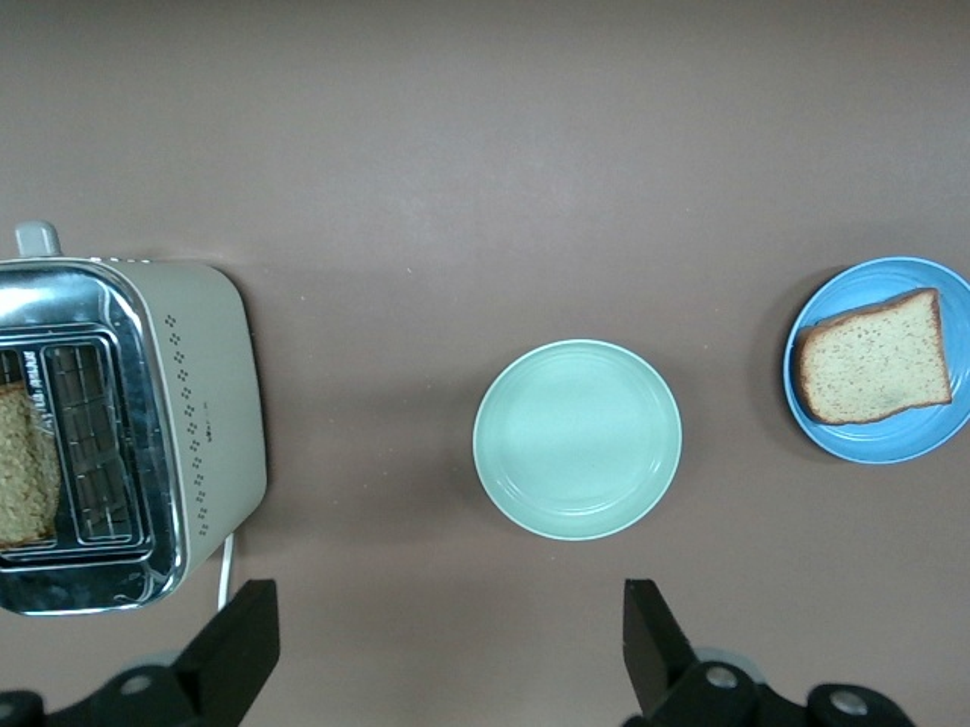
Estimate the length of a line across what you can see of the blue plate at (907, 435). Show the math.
True size ≈ 19.5 cm
Opposite edges: (876, 259), (876, 462)
Size in the image = 462 − 259 = 203 px
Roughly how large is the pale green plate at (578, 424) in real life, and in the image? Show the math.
True size ≈ 19.8 cm
Opposite edges: (504, 513), (650, 367)
Size in the image = √((650 − 504)² + (513 − 367)²) = 206 px
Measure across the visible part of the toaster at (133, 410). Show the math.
True size ≈ 24.7 cm
Opposite edges: (133, 261), (133, 608)
Size in the image = 608 − 261 = 347 px
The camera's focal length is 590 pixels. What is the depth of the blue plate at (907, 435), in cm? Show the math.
Depth = focal length × true size ÷ size in the image = 590 × 19.5 ÷ 203 = 56.7 cm
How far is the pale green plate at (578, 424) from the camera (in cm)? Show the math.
Depth = focal length × true size ÷ size in the image = 590 × 19.8 ÷ 206 = 56.7 cm
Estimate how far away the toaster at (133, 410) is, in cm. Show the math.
Depth = focal length × true size ÷ size in the image = 590 × 24.7 ÷ 347 = 42.0 cm
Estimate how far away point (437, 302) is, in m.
0.561
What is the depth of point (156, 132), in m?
0.534
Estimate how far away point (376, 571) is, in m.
0.603
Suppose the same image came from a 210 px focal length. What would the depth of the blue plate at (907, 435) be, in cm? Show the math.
Depth = focal length × true size ÷ size in the image = 210 × 19.5 ÷ 203 = 20.2 cm
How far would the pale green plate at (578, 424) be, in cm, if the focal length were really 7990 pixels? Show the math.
Depth = focal length × true size ÷ size in the image = 7990 × 19.8 ÷ 206 = 768.0 cm
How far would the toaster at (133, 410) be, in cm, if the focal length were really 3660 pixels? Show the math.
Depth = focal length × true size ÷ size in the image = 3660 × 24.7 ÷ 347 = 260.5 cm
